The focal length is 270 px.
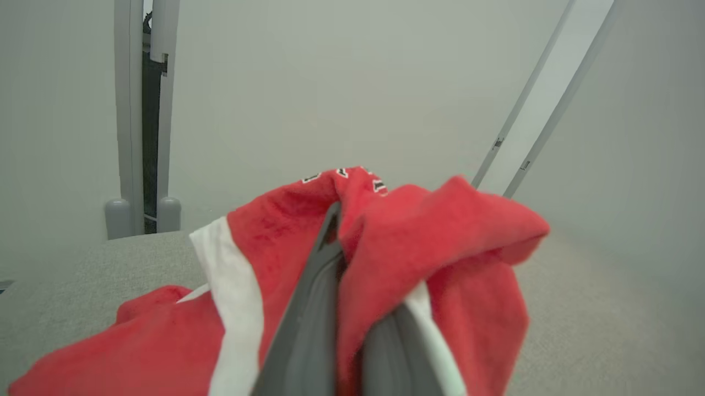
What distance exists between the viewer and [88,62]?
0.36m

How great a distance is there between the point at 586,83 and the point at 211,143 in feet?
3.45

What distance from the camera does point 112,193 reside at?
0.47m

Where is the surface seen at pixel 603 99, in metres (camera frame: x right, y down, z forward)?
(0.743, -0.287, 0.751)

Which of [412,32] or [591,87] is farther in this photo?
[591,87]

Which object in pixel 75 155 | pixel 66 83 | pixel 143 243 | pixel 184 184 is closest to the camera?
pixel 143 243

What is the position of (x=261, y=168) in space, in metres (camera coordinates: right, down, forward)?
(-0.193, -0.063, 0.596)

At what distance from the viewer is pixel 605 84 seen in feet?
2.44

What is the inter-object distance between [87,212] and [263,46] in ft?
1.40

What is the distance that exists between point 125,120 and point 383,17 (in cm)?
51.0

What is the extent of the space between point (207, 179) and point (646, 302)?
33.74 inches

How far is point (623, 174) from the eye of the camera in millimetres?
714

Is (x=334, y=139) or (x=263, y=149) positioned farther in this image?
(x=334, y=139)

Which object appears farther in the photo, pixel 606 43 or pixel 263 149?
pixel 606 43

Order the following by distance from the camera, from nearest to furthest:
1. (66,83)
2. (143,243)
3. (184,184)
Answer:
(143,243)
(66,83)
(184,184)

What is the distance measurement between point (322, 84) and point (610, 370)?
2.026 feet

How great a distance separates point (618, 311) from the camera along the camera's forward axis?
391 mm

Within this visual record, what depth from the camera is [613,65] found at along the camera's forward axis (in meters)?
0.72

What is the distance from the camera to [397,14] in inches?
22.02

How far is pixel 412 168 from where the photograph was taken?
88.0 cm

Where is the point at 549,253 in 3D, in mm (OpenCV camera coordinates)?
(375, 105, 494)

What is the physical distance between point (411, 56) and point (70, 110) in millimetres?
649

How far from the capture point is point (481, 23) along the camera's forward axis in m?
0.69
